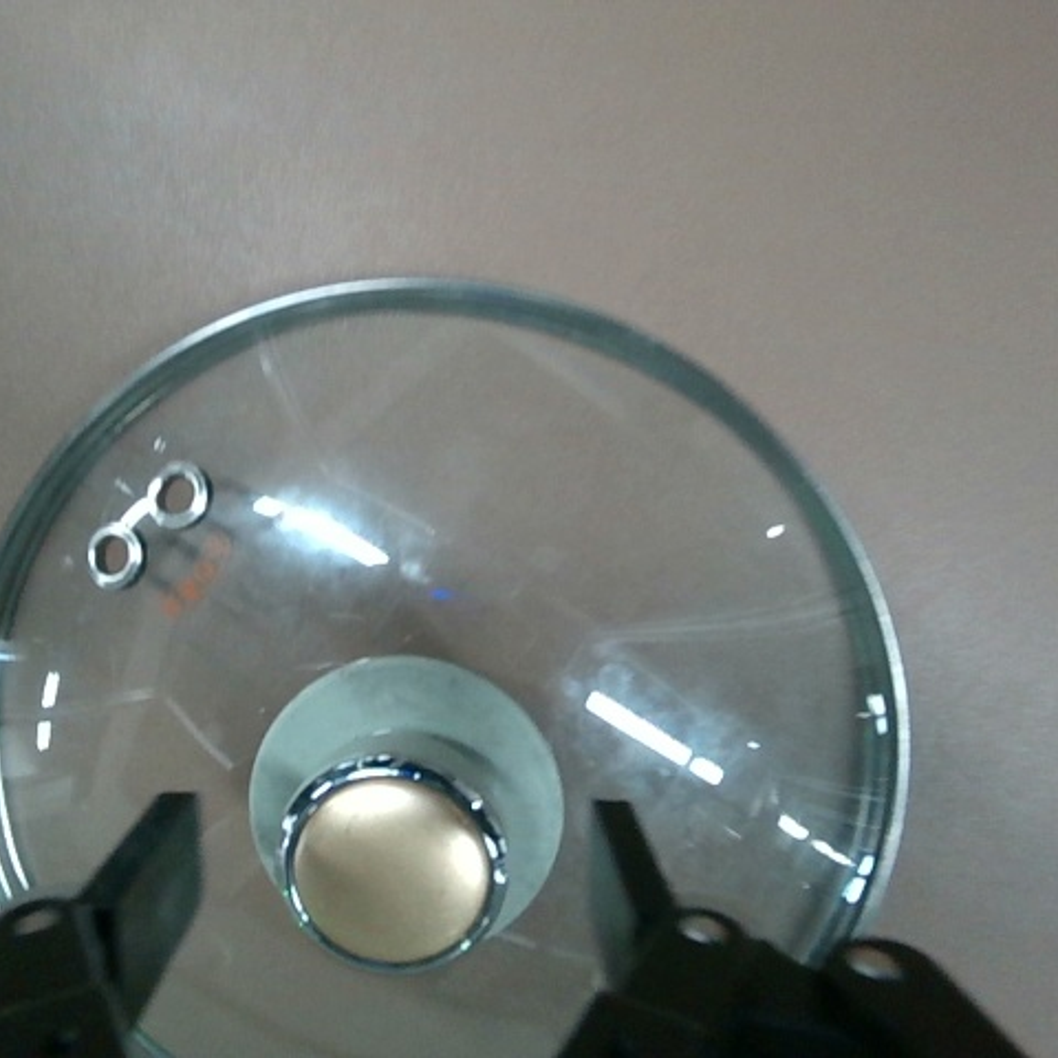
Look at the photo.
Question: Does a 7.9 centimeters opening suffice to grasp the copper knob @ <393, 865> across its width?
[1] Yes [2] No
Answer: [1] Yes

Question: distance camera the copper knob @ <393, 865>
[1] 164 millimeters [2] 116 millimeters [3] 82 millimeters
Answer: [1] 164 millimeters

